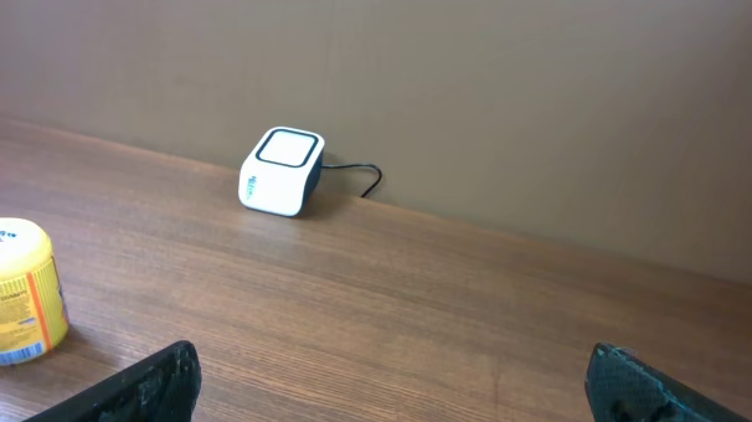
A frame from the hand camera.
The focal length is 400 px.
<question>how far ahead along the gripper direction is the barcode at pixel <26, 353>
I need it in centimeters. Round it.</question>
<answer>14 centimeters</answer>
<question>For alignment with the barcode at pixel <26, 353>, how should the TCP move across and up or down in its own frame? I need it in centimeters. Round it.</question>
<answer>26 centimeters to the left, then 13 centimeters down</answer>
